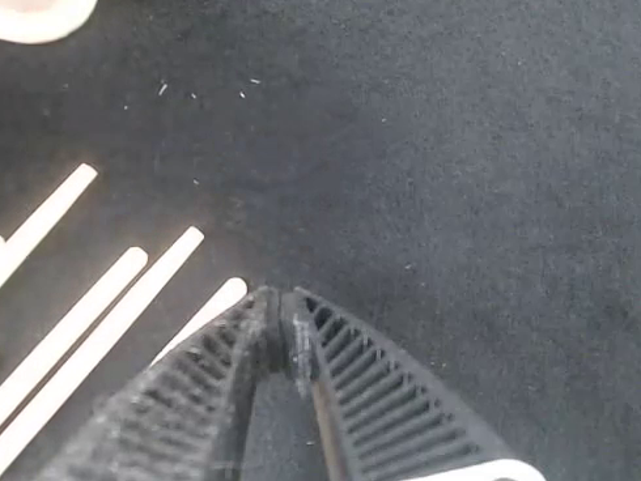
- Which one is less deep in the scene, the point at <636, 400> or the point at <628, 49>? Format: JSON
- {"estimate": "point at <636, 400>"}
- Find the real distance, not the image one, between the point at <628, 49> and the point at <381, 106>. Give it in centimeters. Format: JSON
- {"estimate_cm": 8.9}
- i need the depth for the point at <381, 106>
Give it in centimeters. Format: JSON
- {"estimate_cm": 17.8}
